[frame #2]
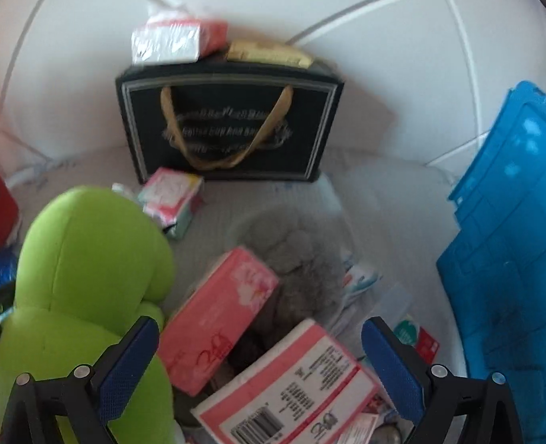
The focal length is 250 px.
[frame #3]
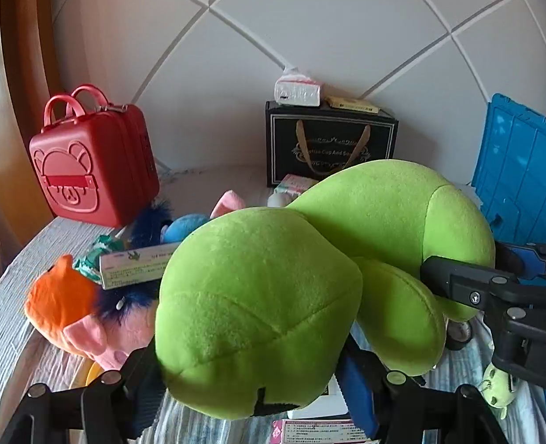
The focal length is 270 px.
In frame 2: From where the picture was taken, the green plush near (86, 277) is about 9.9 centimeters away.
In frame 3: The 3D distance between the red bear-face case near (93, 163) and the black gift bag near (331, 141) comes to 43.9 centimeters.
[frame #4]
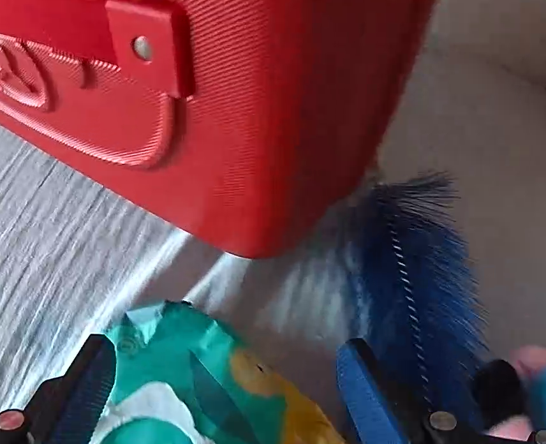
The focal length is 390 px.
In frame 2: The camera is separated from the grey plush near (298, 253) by 19.8 centimeters.
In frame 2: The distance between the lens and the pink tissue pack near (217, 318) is 15.6 centimeters.
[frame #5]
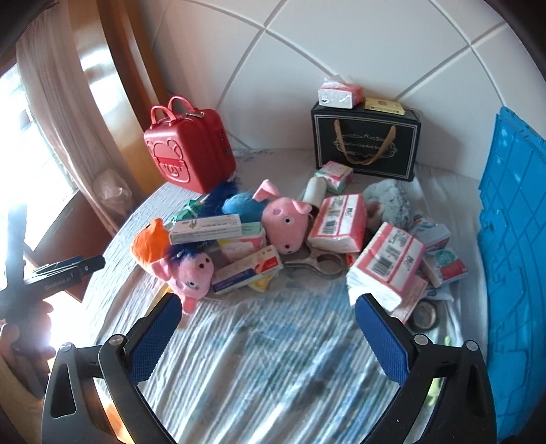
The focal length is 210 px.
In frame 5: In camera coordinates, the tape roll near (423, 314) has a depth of 24.6 centimeters.
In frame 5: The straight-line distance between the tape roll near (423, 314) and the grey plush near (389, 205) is 19.6 centimeters.
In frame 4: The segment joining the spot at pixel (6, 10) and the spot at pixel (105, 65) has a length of 5.4 centimeters.
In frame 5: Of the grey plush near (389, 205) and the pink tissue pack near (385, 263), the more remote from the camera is the grey plush.
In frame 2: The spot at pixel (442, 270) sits 29.8 centimeters from the camera.
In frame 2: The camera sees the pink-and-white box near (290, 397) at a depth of 13.1 centimeters.
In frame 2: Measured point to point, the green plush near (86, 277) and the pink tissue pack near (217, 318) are 9.1 centimeters apart.
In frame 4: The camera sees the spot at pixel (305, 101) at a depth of 9.9 centimeters.
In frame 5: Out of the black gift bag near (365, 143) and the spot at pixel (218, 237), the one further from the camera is the black gift bag near (365, 143).
